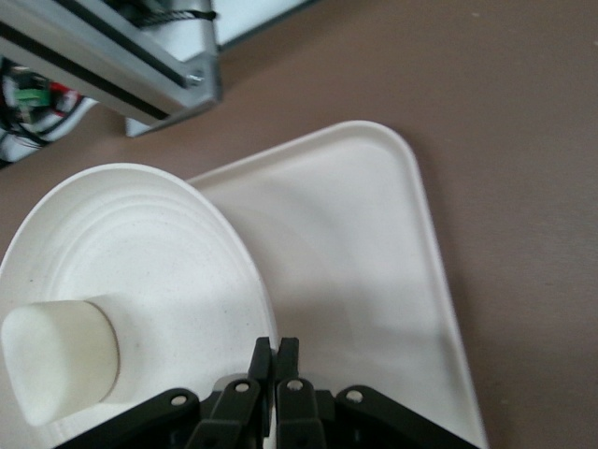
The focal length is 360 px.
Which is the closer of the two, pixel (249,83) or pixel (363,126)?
Pixel (363,126).

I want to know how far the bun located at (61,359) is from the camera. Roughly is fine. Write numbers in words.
Sixteen centimetres.

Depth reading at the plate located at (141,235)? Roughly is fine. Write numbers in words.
Eighteen centimetres.

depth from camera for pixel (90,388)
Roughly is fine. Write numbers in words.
Seventeen centimetres.

